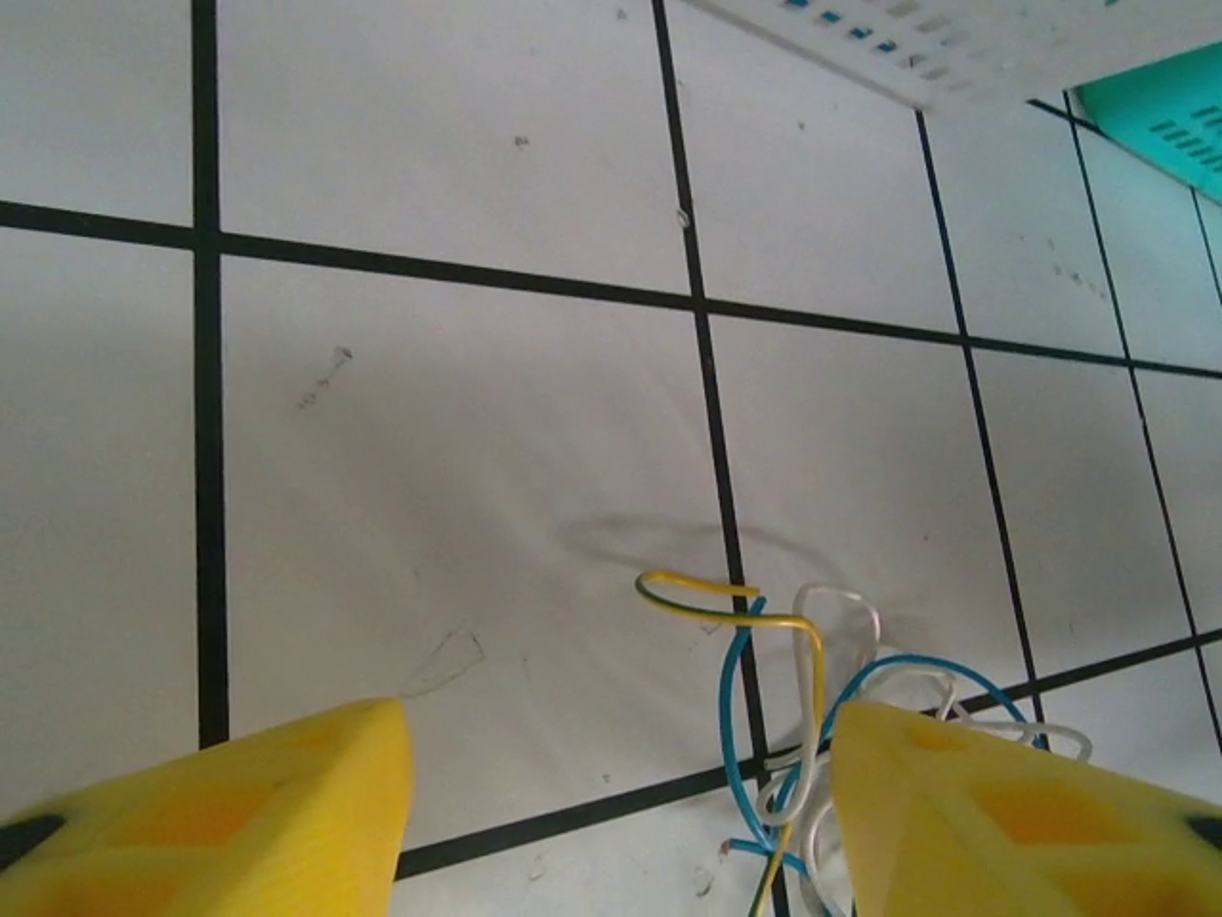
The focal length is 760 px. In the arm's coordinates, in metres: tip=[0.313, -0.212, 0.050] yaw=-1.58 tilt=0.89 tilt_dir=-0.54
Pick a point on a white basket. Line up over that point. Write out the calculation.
White basket: at (927, 52)
Where the gripper would land: (486, 720)
Offset right in the image: about 0.102 m
Offset up in the image: about 0.165 m
Image right, in the arm's axes = (cos(yaw), sin(yaw)) = (cos(-1.58), sin(-1.58)) = (-0.009, -1.000)
Image up, in the arm's axes = (-sin(yaw), cos(yaw)) = (1.000, -0.009)
Move = offset right * image right + offset up * image up = 0.102 * (-0.009, -1.000) + 0.165 * (1.000, -0.009) = (0.164, -0.103) m
Target = tip + move = (0.313, -0.212) + (0.164, -0.103) = (0.477, -0.315) m
Distance to move = sqrt(0.164^2 + (-0.103)^2) = 0.194 m
Lined up already (within 0.02 m)? 0.194 >= 0.02, so no
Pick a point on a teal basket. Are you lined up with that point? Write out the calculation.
Teal basket: at (1159, 109)
Where the gripper would land: (486, 720)
Offset right in the image: about 0.242 m
Offset up in the image: about 0.209 m
Image right, in the arm's axes = (cos(yaw), sin(yaw)) = (cos(-1.58), sin(-1.58)) = (-0.009, -1.000)
Image up, in the arm's axes = (-sin(yaw), cos(yaw)) = (1.000, -0.009)
Move = offset right * image right + offset up * image up = 0.242 * (-0.009, -1.000) + 0.209 * (1.000, -0.009) = (0.207, -0.244) m
Target = tip + move = (0.313, -0.212) + (0.207, -0.244) = (0.520, -0.456) m
Distance to move = sqrt(0.207^2 + (-0.244)^2) = 0.320 m
Lined up (within 0.02 m)? 0.320 >= 0.02, so no
